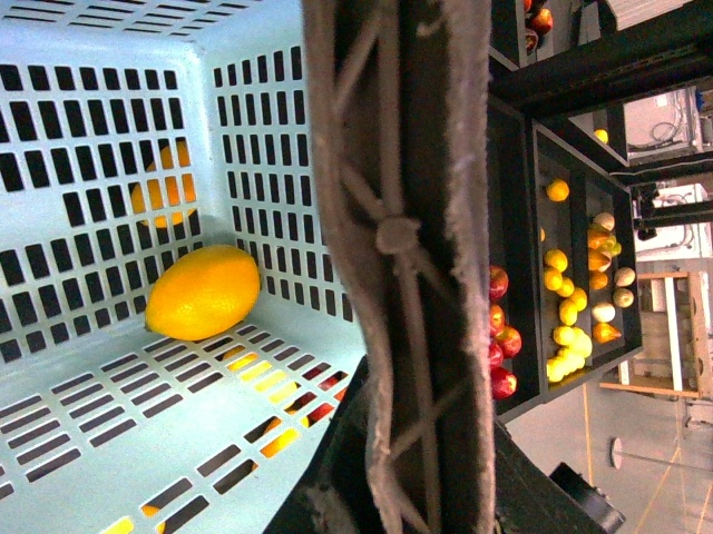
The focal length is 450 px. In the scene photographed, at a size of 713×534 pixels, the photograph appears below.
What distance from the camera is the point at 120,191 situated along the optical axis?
29.5 centimetres

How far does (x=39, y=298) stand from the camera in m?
0.274

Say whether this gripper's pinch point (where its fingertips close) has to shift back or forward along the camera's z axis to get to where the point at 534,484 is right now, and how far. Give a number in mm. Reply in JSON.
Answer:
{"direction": "back", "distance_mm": 31}

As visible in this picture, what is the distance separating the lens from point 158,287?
295 mm

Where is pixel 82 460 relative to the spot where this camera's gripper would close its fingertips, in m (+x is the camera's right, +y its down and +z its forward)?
(-0.152, 0.077, 0.130)

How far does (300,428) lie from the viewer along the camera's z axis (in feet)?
0.842

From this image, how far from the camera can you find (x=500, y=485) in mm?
71

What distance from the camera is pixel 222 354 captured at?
33.7 cm

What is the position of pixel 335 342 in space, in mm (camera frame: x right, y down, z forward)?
(-14, 48, 308)

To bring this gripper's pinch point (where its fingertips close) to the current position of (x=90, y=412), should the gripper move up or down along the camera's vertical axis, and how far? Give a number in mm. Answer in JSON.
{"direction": "down", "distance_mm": 61}

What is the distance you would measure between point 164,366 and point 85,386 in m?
0.047

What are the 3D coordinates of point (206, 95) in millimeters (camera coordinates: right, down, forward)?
(-107, -127, 316)

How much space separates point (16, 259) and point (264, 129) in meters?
0.170

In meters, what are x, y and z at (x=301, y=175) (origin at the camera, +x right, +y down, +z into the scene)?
(-0.034, -0.061, 0.280)

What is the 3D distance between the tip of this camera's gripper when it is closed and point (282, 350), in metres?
0.238

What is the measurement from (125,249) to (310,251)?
129mm

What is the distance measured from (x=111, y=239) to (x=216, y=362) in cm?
10.8

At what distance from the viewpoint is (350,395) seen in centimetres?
8.6

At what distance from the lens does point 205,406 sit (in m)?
0.268

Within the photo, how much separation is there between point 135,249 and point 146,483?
0.157 metres

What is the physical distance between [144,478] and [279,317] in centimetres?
14.3

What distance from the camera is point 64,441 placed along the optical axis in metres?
0.241
